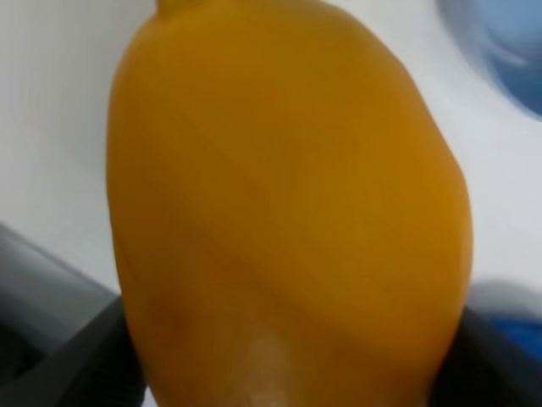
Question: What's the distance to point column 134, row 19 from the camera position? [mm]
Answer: 237 mm.

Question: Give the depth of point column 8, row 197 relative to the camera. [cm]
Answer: 26.9 cm.

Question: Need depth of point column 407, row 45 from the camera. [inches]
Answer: 9.7 in.

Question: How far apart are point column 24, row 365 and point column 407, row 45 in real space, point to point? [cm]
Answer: 26.9 cm.

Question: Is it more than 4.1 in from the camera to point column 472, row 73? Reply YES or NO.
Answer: YES.

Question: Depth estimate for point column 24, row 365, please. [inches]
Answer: 11.7 in.

